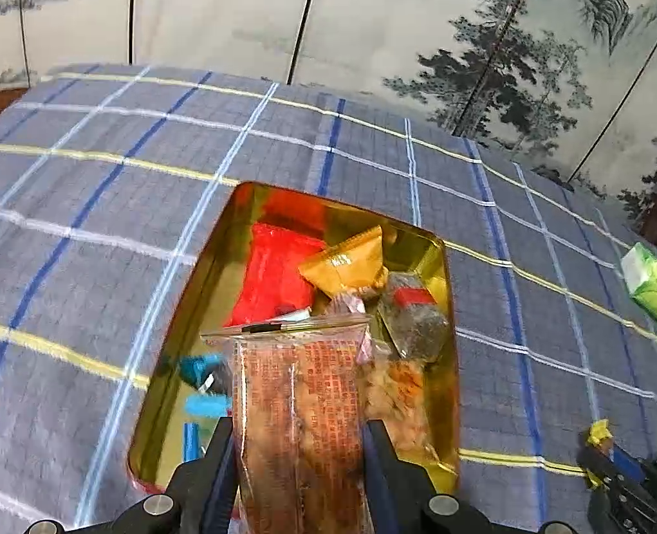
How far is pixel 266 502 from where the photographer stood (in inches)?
3.74

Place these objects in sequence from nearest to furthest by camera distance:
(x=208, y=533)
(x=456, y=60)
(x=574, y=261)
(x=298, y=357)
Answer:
(x=208, y=533), (x=298, y=357), (x=574, y=261), (x=456, y=60)

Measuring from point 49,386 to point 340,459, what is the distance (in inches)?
8.26

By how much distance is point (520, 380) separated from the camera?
310mm

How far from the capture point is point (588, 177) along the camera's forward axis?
3.852 feet

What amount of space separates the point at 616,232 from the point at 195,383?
0.758 metres

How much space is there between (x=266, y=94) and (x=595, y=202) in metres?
1.297

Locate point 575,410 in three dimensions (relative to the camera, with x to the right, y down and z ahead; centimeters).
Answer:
(23.9, 12.5, 30.7)

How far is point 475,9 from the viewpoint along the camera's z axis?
0.820m

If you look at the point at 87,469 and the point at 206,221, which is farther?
the point at 206,221

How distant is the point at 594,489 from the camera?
0.836ft

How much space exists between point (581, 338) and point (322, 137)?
1.269 feet

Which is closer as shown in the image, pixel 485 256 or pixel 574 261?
pixel 485 256

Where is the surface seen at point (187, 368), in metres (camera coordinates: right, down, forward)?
(-0.089, 0.063, 0.233)

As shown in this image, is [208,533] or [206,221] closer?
[208,533]

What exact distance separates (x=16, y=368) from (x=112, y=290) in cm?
9.4

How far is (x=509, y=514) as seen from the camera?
22.6 centimetres

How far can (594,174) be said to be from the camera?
1162mm

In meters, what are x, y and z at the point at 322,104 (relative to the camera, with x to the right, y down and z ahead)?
(-0.006, -0.241, 0.550)

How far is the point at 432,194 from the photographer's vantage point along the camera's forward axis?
0.459 metres

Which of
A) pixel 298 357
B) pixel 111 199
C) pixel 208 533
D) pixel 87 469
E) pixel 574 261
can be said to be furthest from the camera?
pixel 574 261

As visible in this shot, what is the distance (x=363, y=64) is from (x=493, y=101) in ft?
1.249

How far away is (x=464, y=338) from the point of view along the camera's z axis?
324 mm
